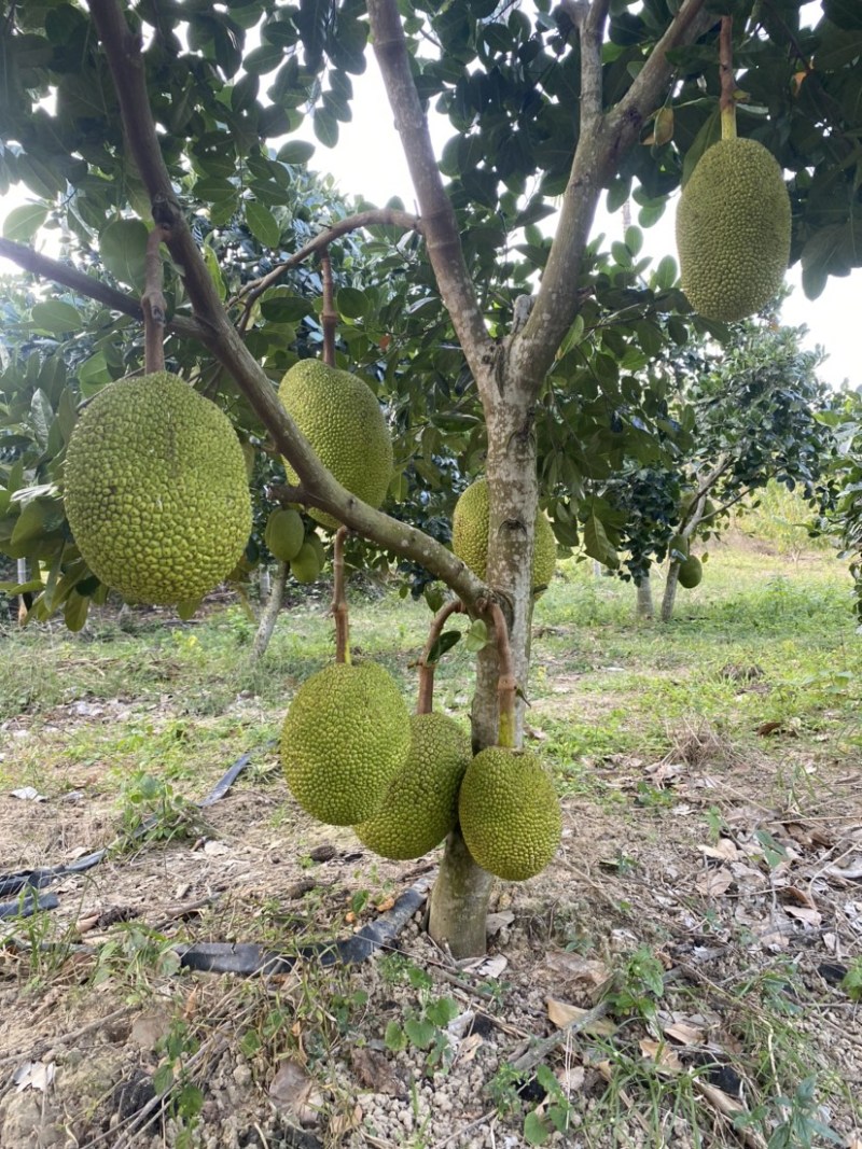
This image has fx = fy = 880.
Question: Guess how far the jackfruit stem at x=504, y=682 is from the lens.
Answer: About 181 centimeters.

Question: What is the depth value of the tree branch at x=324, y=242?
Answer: About 189 centimeters.

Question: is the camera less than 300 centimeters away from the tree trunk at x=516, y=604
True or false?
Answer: True.

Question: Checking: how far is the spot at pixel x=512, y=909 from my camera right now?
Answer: About 237 centimeters.

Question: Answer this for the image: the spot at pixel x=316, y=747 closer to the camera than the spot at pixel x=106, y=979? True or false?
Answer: True.

